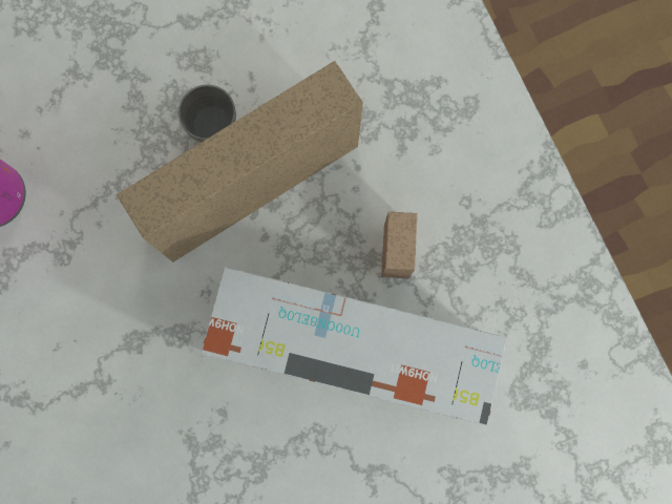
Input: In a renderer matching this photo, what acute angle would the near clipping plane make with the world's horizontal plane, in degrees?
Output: 9
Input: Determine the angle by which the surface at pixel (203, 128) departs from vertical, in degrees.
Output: 89
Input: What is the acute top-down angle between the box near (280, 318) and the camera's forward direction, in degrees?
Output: 78
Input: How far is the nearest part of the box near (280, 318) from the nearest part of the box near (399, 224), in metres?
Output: 0.036
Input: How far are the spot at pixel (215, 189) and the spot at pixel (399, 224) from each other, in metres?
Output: 0.173
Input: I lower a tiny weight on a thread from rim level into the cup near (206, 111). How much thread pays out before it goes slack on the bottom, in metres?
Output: 0.038
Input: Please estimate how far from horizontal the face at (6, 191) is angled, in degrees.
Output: 90
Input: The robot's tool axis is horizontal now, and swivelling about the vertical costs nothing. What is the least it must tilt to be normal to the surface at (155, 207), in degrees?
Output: 90
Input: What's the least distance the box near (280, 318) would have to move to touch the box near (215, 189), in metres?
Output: 0.046
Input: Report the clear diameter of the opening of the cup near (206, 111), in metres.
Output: 0.050
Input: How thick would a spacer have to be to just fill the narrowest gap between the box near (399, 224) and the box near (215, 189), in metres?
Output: 0.078
